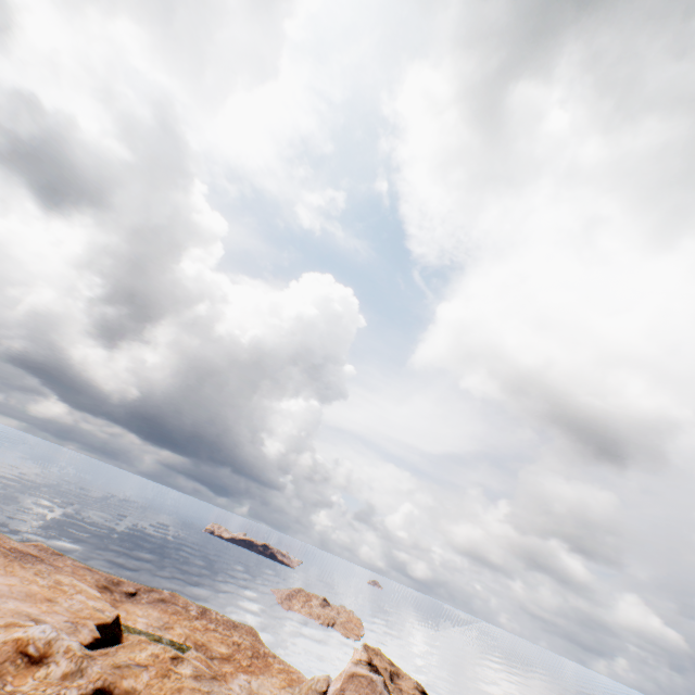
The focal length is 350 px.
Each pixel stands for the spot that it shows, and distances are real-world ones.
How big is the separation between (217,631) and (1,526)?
5681cm

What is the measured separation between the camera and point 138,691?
19.2 metres

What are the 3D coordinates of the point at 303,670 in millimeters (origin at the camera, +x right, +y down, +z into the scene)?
(-7495, 55055, 59219)

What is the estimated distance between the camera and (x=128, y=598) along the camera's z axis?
37094mm

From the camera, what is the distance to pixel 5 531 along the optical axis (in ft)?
211

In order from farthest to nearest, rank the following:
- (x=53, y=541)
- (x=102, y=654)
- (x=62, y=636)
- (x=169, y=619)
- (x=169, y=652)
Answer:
(x=53, y=541), (x=169, y=619), (x=169, y=652), (x=102, y=654), (x=62, y=636)

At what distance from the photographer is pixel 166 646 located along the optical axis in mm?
23656

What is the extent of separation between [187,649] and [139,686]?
18661 mm

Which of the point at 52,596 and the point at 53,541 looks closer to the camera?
the point at 52,596

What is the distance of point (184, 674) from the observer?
72.2 feet

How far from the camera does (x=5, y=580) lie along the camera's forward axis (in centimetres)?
2509

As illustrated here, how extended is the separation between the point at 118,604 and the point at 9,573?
12.7 metres

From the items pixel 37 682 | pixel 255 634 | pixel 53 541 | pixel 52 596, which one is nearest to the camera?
pixel 37 682

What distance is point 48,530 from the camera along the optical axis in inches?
2931

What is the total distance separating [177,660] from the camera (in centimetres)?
2302

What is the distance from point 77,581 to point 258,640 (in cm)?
2365

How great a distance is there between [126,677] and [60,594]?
507 inches

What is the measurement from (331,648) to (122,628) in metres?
65.6

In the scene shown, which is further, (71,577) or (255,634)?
(255,634)

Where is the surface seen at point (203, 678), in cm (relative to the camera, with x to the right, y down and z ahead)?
(-937, 2154, 2264)

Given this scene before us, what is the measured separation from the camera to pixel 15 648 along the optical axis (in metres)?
18.0

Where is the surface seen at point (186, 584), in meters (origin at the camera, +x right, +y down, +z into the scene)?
(-35.76, 52.62, 77.06)

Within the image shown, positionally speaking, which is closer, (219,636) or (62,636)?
(62,636)
